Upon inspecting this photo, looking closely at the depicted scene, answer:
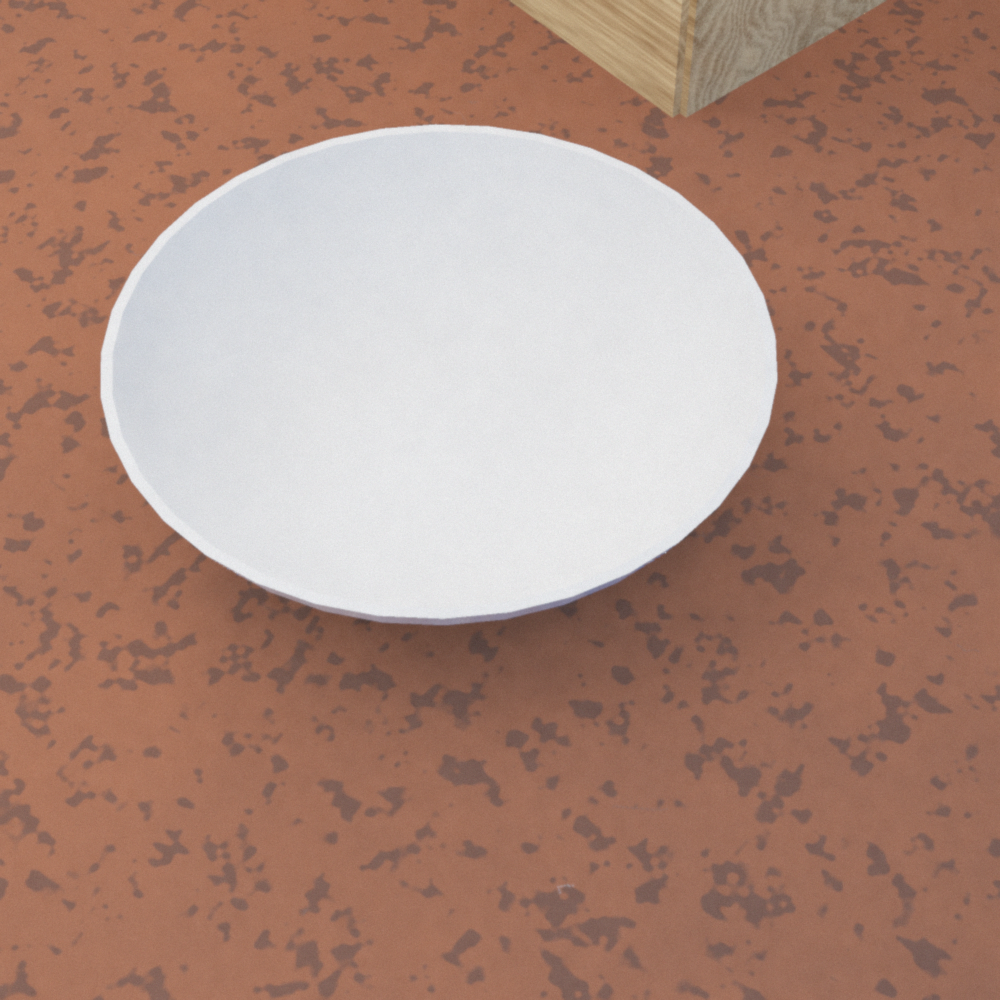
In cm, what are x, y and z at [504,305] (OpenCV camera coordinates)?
(0.1, -5.8, 58.7)

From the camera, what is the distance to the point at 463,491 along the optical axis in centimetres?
54.5

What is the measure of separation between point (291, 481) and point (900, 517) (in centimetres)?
17.0

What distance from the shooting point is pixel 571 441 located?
1.825 ft

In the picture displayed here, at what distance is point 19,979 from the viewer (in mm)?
457

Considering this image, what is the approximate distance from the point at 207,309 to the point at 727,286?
149 mm

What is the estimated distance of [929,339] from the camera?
0.587 meters

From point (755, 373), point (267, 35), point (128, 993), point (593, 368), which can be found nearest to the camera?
point (128, 993)

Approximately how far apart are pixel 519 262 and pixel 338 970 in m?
0.228

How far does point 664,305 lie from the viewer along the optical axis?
56.7 cm

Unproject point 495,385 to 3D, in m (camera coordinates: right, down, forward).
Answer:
(-0.001, -0.033, 0.570)

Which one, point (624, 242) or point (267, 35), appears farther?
point (267, 35)

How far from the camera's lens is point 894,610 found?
0.524m

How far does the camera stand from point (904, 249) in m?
0.611

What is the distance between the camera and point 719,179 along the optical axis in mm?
632

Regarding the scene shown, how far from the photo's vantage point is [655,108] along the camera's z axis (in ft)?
2.148

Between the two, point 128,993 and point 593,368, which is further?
point 593,368

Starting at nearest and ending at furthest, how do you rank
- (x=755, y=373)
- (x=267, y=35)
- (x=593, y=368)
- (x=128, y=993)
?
1. (x=128, y=993)
2. (x=755, y=373)
3. (x=593, y=368)
4. (x=267, y=35)

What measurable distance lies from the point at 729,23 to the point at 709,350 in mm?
142

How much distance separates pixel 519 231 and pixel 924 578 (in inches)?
6.31

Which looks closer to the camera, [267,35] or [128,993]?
[128,993]

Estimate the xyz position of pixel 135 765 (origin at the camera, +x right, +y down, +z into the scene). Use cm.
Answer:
(-9.2, 6.7, 49.4)

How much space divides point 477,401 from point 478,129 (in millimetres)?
84
